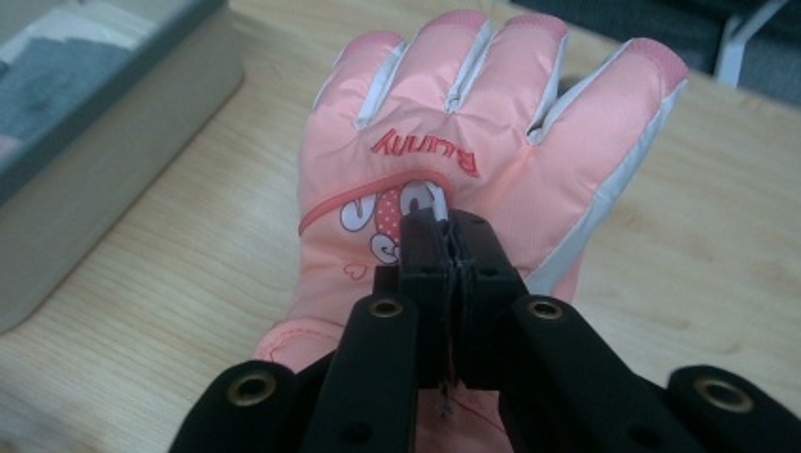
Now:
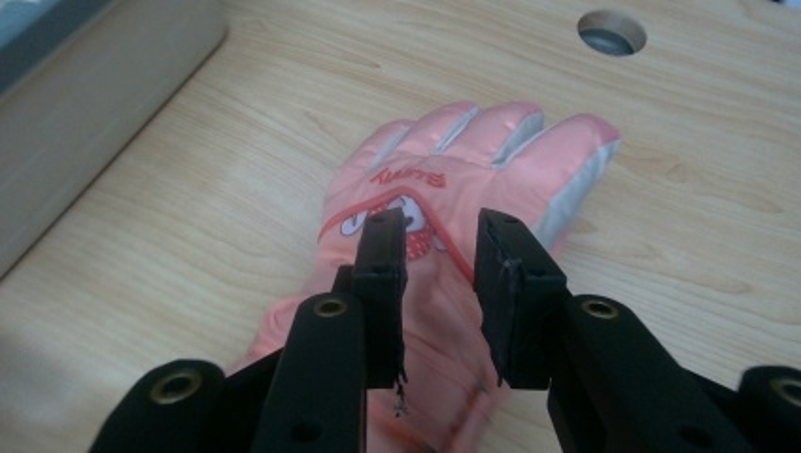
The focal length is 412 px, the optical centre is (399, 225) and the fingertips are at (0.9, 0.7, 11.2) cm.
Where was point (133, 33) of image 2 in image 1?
[171, 85]
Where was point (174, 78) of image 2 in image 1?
[198, 120]
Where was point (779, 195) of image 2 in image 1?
[712, 246]
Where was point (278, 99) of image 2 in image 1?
[292, 142]
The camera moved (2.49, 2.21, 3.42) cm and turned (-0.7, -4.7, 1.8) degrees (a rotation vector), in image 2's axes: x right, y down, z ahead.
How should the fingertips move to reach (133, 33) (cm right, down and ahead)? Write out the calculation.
In image 1: (171, 85)
Lens distortion: small
Corrected for the turn = (171, 85) rotated by (0.7, 4.7, -1.8) degrees = (208, 92)
Disparity in x = 208 − 133 = 75 px
Pixels from centre = 208 − 399 = -191 px
Depth = (focal length × move right − pixels from centre × move ahead) / disparity = (412 × 2.49 − (-191) × 3.42) / 75 = (1025.88 − (-653.22)) / 75 = 1679.1 / 75 = 22.4 cm
Right of the camera ≈ -14.7 cm
Down from the camera ≈ -10.6 cm
From the fingertips = (right, down, depth) − fingertips = (-14.7, -10.6, 22.4) − (0.9, 0.7, 11.2) = (-15.6, -11.3, 11.2) cm
Would the fingertips close on that exact spot? no
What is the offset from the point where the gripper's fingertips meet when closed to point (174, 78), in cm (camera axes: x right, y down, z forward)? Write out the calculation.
In image 1: (198, 120)
Lens distortion: small
Corrected for the turn = (198, 120) rotated by (0.7, 4.7, -1.8) degrees = (235, 124)
Disparity in x = 235 − 174 = 61 px
Pixels from centre = 235 − 399 = -164 px
Depth = (focal length × move right − pixels from centre × move ahead) / disparity = (412 × 2.49 − (-164) × 3.42) / 61 = (1025.88 − (-560.88)) / 61 = 1586.76 / 61 = 26.0 cm
Right of the camera ≈ -14.3 cm
Down from the camera ≈ -9.5 cm
From the fingertips = (right, down, depth) − fingertips = (-14.3, -9.5, 26.0) − (0.9, 0.7, 11.2) = (-15.2, -10.2, 14.8) cm
Would the fingertips close on that exact spot? no
